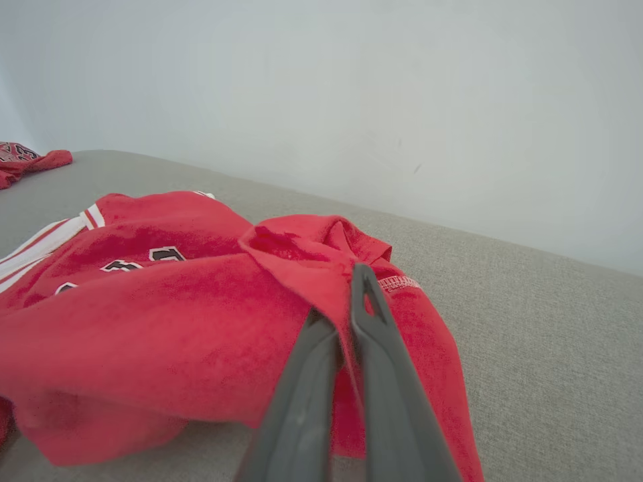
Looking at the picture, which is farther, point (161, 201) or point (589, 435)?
point (161, 201)

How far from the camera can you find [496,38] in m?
0.39

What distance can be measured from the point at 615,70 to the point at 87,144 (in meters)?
1.06

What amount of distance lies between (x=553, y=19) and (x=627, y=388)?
0.40m

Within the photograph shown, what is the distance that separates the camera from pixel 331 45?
0.49 metres

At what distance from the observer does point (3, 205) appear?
391 mm

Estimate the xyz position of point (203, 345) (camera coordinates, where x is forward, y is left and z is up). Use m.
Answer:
(0.133, 0.047, -0.042)

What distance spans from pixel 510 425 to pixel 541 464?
2.2 cm

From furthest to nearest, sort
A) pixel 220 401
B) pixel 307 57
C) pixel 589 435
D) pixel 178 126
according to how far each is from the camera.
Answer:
1. pixel 178 126
2. pixel 307 57
3. pixel 589 435
4. pixel 220 401

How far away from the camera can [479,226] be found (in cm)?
49.3

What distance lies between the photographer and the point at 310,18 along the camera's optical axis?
0.49 metres

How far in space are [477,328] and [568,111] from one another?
1.122ft

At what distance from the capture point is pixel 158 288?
0.15 metres

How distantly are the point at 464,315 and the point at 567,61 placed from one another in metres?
0.35

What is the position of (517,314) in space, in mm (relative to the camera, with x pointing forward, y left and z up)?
(222, -144, -54)

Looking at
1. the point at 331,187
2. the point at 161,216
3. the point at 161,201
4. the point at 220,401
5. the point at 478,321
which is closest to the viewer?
the point at 220,401

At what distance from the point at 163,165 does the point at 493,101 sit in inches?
18.18

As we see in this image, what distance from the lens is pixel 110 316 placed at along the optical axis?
148 millimetres

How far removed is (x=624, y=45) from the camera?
0.33 metres

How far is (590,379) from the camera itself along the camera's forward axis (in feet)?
0.57

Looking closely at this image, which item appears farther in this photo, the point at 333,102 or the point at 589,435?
the point at 333,102

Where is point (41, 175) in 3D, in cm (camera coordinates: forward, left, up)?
(47.4, 36.9, 8.6)

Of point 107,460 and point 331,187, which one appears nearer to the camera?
point 107,460
